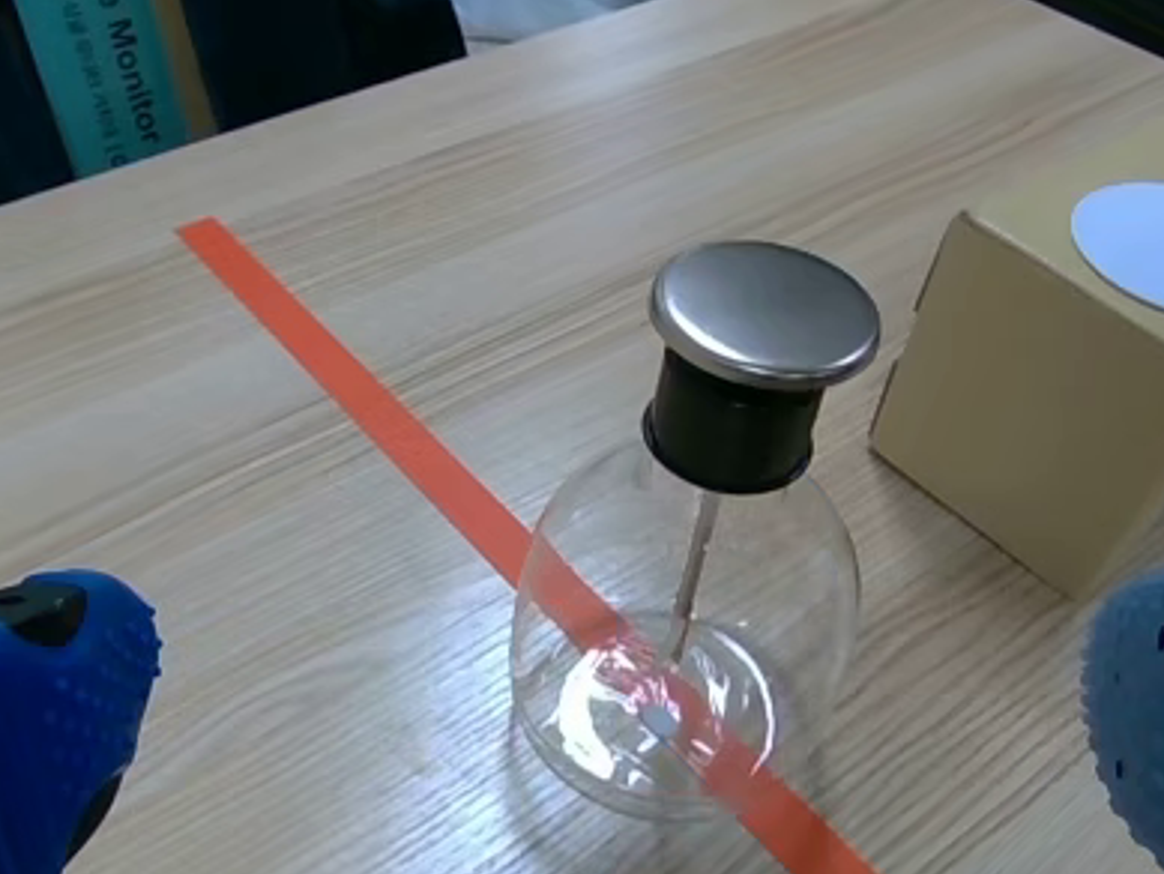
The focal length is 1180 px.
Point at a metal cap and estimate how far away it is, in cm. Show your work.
Position in the image: (755, 312)
Edges: (650, 315), (878, 315)
Size in pixels = 878 - 650 = 228 px
Physical size ≈ 4.8 cm
Distance from the camera = focal length * physical size / size in pixels = 1180 * 4.8 / 228 = 24.8 cm
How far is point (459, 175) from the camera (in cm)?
55.4
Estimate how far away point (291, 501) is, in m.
0.41
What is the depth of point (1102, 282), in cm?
34.6
